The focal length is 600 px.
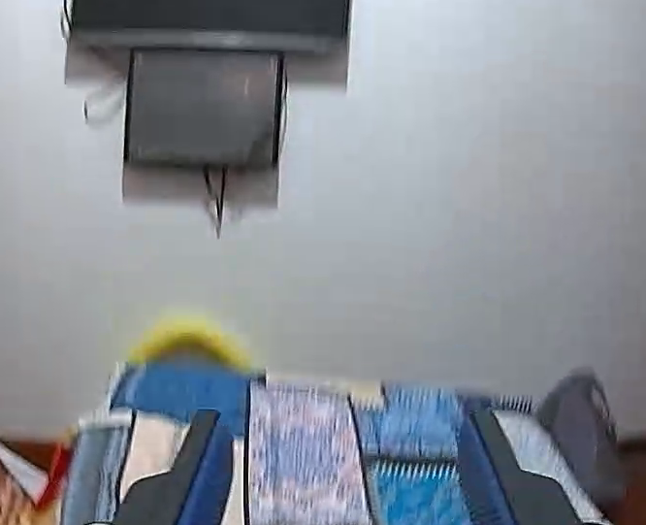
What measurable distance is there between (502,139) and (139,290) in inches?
43.99

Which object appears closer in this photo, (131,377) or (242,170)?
(131,377)

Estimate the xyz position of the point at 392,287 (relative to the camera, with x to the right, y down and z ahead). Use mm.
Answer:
(196, 71, 1683)

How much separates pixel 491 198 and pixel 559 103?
37.5 cm

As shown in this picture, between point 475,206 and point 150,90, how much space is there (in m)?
0.953

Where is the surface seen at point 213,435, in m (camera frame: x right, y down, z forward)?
(-0.020, 0.032, 0.107)

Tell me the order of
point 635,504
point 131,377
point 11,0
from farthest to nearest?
point 635,504
point 11,0
point 131,377

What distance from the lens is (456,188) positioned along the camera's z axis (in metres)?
1.663

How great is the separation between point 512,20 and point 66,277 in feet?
4.842

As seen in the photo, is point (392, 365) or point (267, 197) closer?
point (267, 197)

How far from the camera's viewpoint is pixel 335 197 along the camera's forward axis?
161.6 centimetres

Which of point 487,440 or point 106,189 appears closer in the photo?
point 487,440

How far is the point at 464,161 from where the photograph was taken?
165.3 centimetres

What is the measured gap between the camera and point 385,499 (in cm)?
78.3

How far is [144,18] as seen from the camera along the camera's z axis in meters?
1.394

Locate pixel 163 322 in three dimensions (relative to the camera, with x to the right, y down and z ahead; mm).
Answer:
(-441, 164, 1602)

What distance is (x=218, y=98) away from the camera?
57.30 inches

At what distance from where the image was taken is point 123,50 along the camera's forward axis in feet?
4.815

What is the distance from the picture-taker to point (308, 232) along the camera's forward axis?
1622mm

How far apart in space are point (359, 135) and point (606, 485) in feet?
4.023

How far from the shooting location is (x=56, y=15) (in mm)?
1418

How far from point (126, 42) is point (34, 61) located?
0.948 ft

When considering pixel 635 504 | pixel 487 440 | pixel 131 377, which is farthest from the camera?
pixel 635 504
